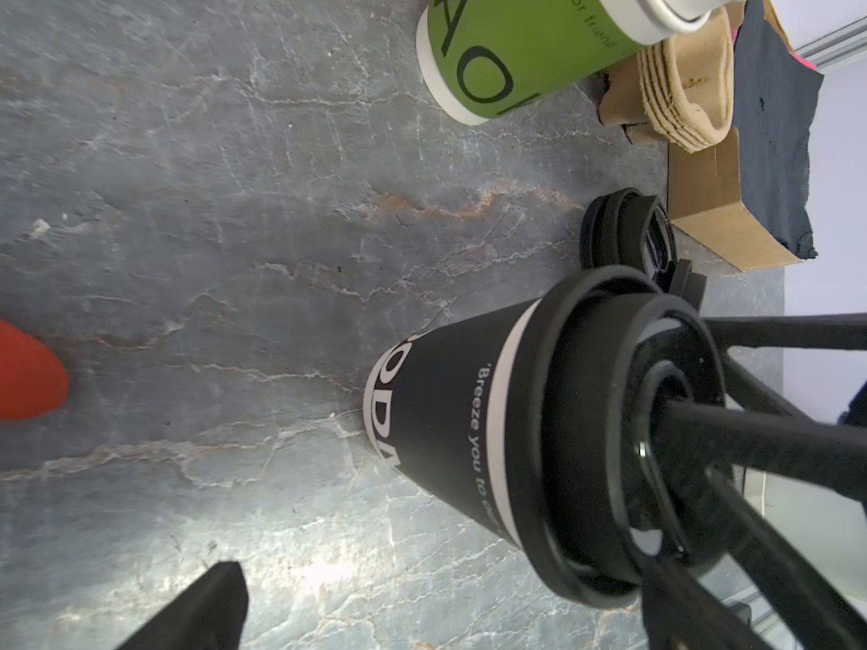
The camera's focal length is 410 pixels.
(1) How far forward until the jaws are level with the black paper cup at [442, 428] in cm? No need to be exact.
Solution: The black paper cup at [442, 428] is 3 centimetres ahead.
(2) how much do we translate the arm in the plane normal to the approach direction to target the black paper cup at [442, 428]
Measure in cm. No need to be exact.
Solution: The move is 0 centimetres right and 2 centimetres up.
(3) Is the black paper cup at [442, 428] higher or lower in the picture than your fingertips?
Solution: In the picture, the black paper cup at [442, 428] appears higher than the fingertips.
